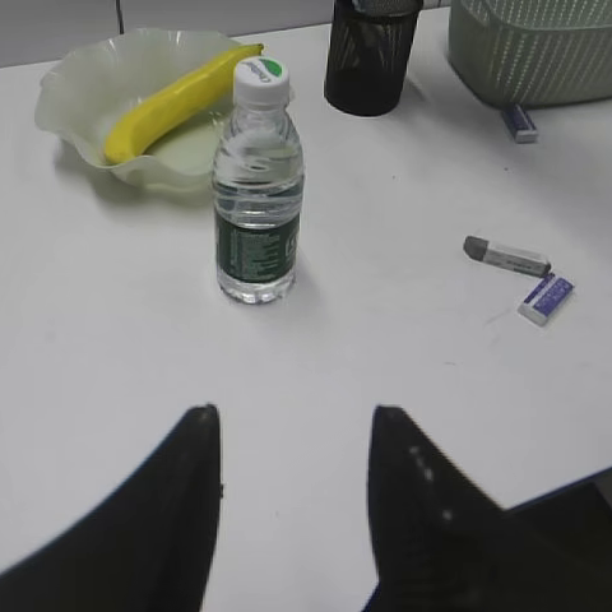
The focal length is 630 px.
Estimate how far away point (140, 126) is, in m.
0.523
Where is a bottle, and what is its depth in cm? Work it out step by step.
Location: (258, 179)
Edge pixels: (212, 180), (304, 180)
Apparent span = 304 - 212 = 92 px
True span ≈ 5.6 cm
Depth = focal length × true span / apparent span = 630 × 5.6 / 92 = 38.3 cm
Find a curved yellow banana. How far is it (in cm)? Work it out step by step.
Location: (204, 86)
Edge pixels: (172, 84), (193, 114)
Apparent span = √((193 - 172)² + (114 - 84)²) = 37 px
True span ≈ 3.0 cm
Depth = focal length × true span / apparent span = 630 × 3.0 / 37 = 51.1 cm
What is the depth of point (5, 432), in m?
0.377
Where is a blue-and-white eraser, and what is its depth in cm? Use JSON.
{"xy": [555, 290], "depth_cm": 46.4}
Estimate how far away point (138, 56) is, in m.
0.585
